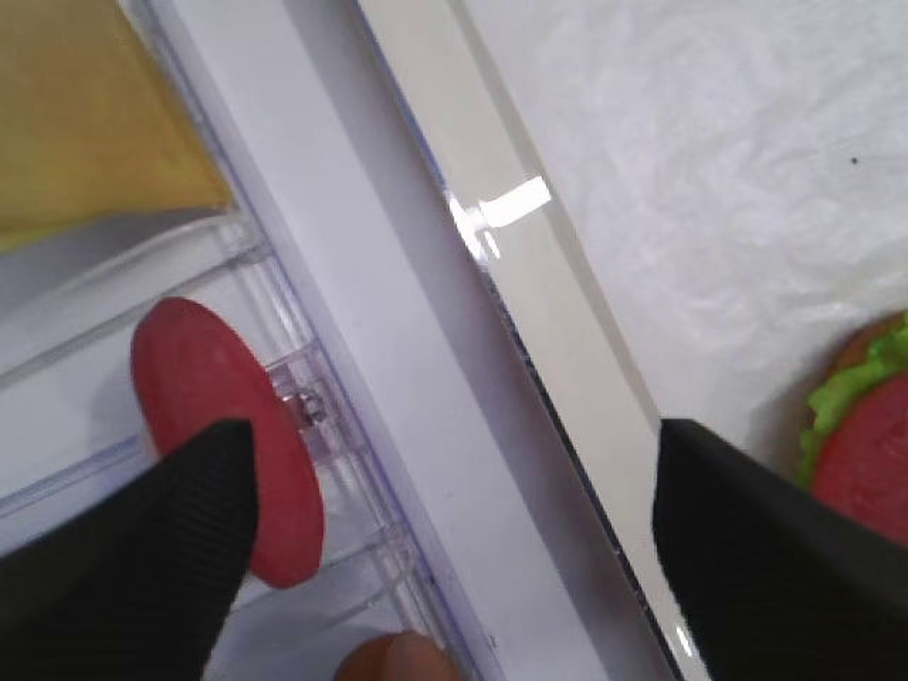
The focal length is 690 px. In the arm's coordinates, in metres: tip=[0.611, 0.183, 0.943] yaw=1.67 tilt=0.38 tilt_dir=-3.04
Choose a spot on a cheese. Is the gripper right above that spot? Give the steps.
Cheese: at (85, 128)
Where the gripper would land: (455, 392)
Offset right in the image ≈ -0.100 m
Offset up in the image ≈ 0.078 m
Image right, in the arm's axes = (cos(yaw), sin(yaw)) = (cos(1.67), sin(1.67)) = (-0.099, 0.995)
Image up, in the arm's axes = (-sin(yaw), cos(yaw)) = (-0.995, -0.099)
Move = offset right × image right + offset up × image up = -0.100 × (-0.099, 0.995) + 0.078 × (-0.995, -0.099) = (-0.068, -0.107) m
New position = tip + move = (0.611, 0.183) + (-0.068, -0.107) = (0.543, 0.076) m
Length of the move = √((-0.068)² + (-0.107)²) = 0.127 m
Lined up (within 0.02 m)? 0.127 ≥ 0.02, so no
